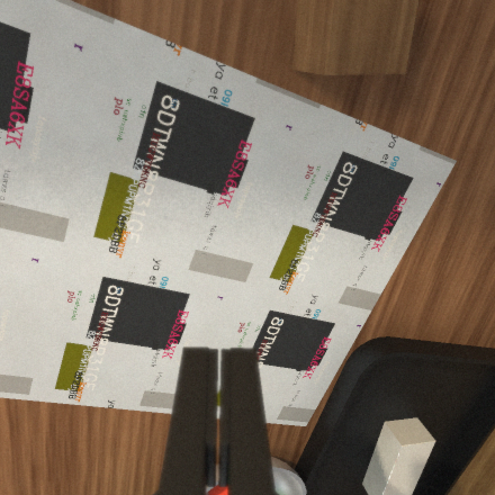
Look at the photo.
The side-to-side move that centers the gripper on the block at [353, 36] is 5cm to the right.
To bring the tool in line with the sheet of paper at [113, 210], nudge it left.
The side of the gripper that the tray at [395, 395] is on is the right.
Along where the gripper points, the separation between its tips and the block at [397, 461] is 8cm.
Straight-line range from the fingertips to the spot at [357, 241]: 17cm.
